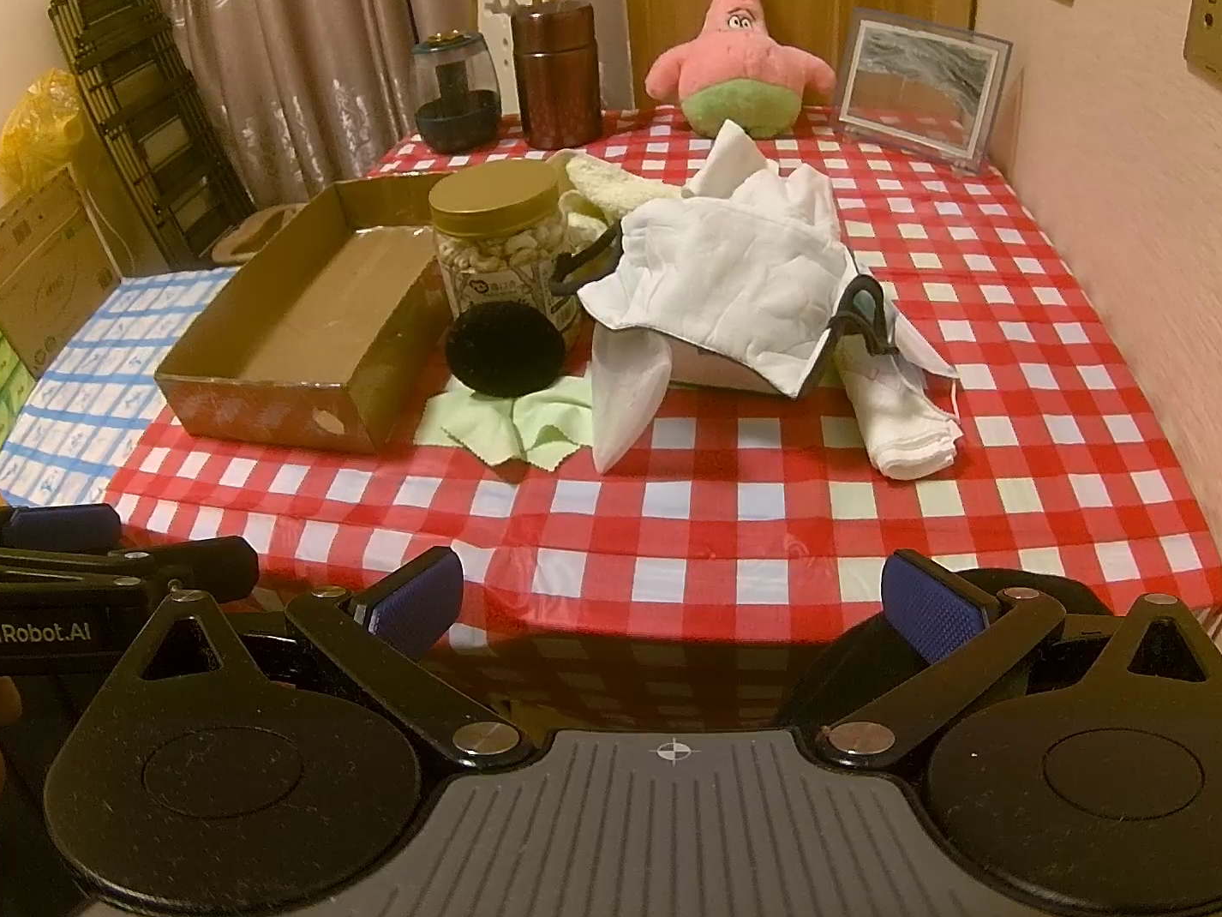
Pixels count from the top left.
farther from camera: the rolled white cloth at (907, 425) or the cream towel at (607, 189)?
cream towel

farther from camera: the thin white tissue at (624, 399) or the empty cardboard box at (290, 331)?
empty cardboard box

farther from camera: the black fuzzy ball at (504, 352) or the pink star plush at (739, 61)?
pink star plush

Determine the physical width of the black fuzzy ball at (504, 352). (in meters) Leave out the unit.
0.085

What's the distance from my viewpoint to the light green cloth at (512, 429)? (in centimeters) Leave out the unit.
41.0

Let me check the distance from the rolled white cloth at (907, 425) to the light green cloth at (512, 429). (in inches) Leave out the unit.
9.8

